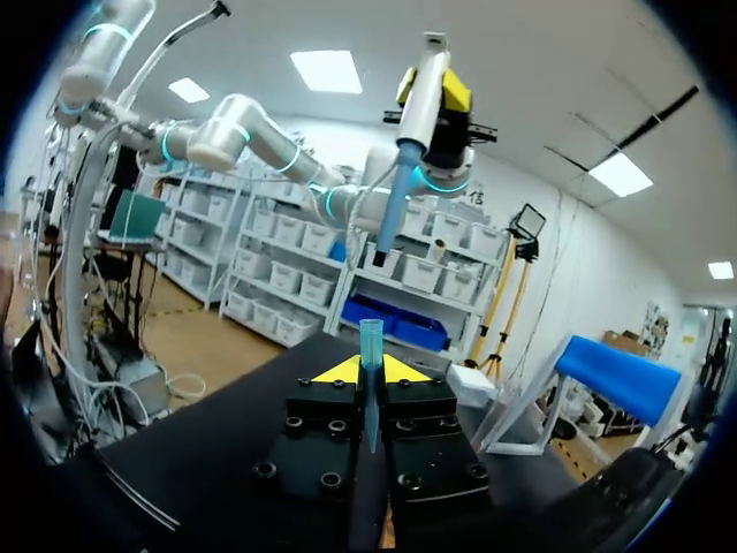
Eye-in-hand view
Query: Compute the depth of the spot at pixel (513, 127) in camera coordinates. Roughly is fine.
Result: approximately 167 cm
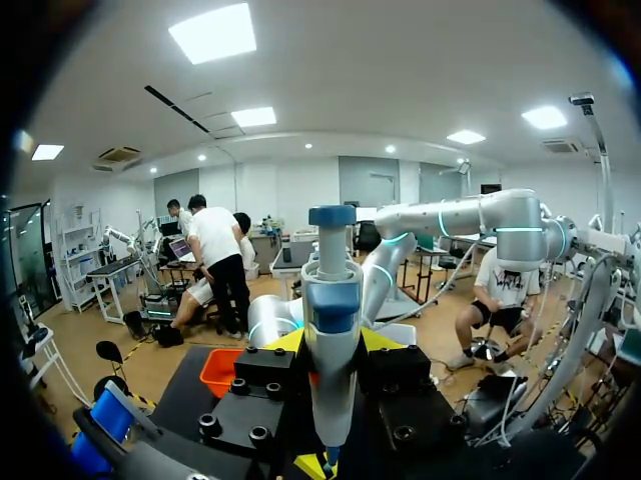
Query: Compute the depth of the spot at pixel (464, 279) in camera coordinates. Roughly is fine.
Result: approximately 331 cm
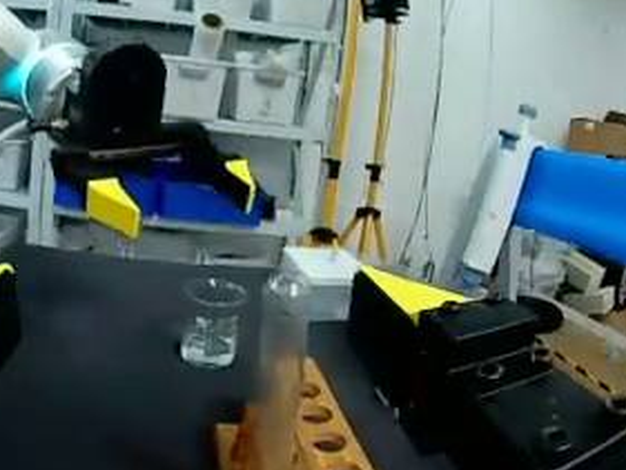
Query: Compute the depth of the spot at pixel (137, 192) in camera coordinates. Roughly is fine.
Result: approximately 173 cm
